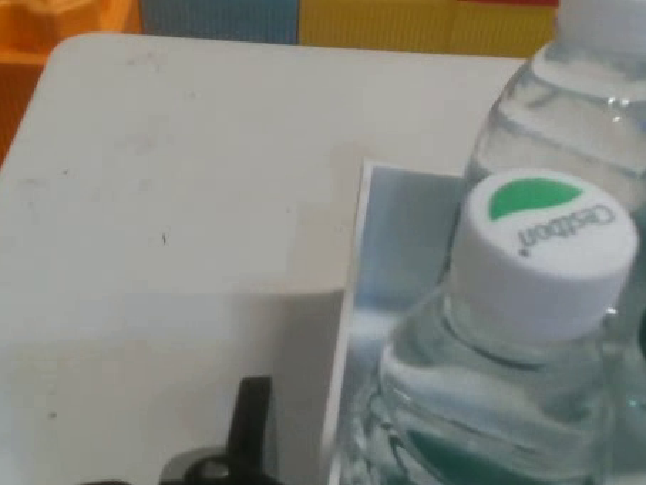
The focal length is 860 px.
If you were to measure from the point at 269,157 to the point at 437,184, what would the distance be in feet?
0.48

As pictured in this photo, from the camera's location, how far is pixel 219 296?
1.297ft

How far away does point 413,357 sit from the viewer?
0.18 m

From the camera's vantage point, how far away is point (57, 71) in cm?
51.8

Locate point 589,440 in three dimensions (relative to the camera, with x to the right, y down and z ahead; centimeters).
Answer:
(5.6, 4.2, 18.3)

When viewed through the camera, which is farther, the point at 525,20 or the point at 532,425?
the point at 525,20

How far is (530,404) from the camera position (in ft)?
0.57

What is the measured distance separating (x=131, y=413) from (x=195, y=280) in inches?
3.07

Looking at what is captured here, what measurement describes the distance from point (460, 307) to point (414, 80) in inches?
15.50

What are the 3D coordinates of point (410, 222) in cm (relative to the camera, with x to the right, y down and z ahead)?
(3.7, -0.8, 36.3)

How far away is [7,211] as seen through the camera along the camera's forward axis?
1.397ft

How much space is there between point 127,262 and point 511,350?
0.27 metres

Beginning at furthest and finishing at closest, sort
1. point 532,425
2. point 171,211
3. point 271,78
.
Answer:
point 271,78 > point 171,211 > point 532,425

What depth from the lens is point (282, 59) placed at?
0.55 metres

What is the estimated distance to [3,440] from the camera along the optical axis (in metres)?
0.33

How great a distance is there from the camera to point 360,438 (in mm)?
208

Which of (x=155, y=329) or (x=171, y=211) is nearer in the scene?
(x=155, y=329)

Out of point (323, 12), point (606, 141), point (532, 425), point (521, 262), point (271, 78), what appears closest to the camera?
point (521, 262)

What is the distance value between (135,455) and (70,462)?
0.080ft

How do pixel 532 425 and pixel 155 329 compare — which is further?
pixel 155 329

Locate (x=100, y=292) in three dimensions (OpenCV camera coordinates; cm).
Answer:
(-10.2, 2.3, 39.2)

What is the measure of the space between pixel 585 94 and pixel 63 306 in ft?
0.80

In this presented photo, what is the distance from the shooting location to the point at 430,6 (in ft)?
2.72
